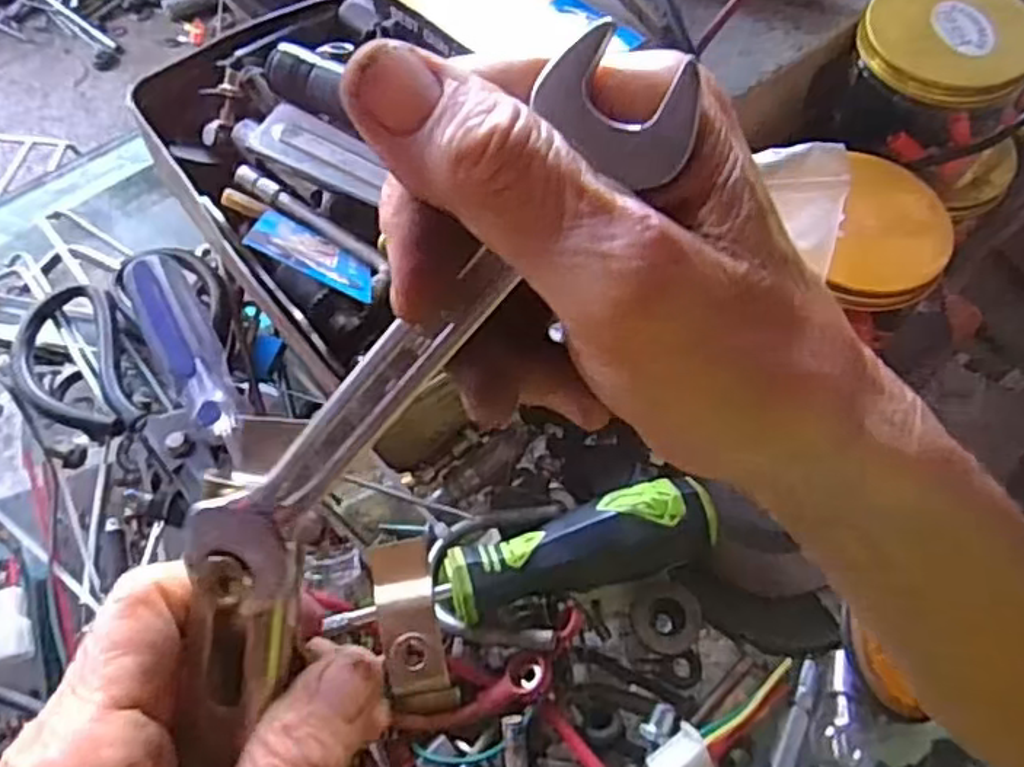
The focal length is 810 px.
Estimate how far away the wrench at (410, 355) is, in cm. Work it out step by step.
Edge pixels: (689, 59), (198, 588)
Physical size parallel to the image plane ~ 14.4 cm
Size in pixels = sqrt((689 - 198)**2 + (588 - 59)**2) = 722 px
Depth = focal length * physical size / size in pixels = 810 * 14.4 / 722 = 16.2 cm
